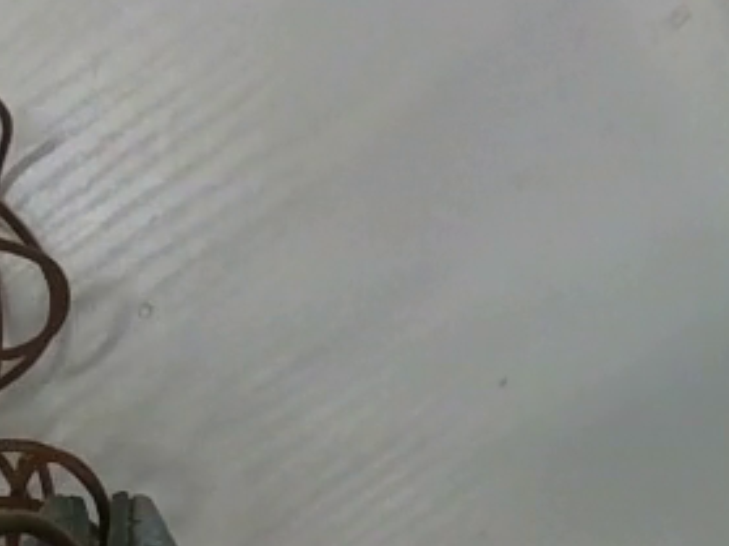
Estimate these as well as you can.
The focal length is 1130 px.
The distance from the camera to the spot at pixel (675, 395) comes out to 19.3 cm.
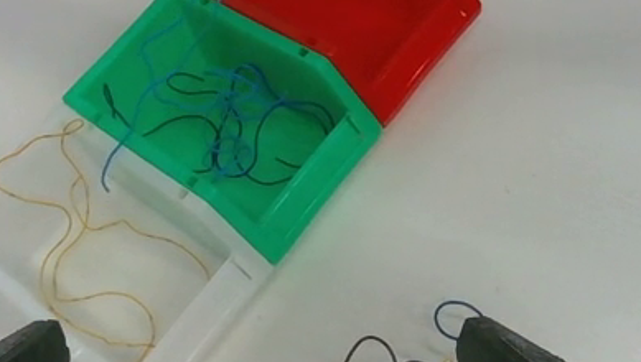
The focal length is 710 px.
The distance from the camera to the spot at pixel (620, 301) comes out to 44.2 cm.
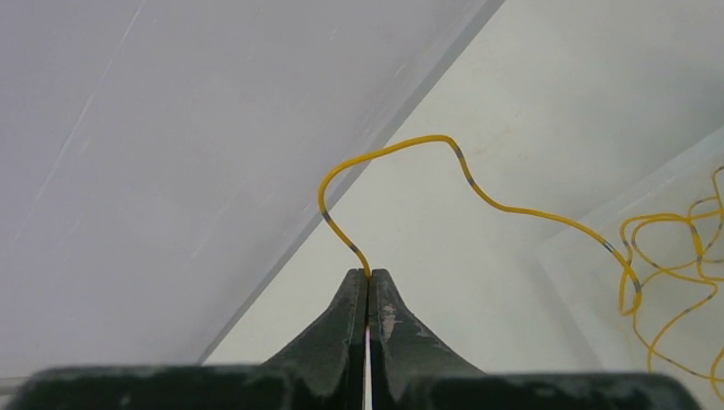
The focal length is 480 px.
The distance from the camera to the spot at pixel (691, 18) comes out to 31.9 cm.
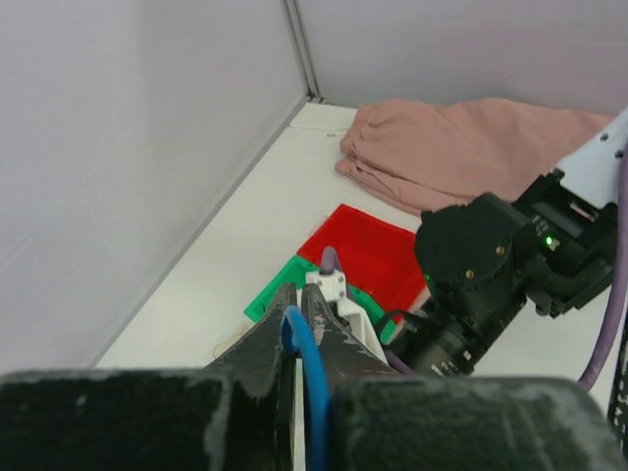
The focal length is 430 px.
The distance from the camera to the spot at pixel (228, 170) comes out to 90.8 cm.
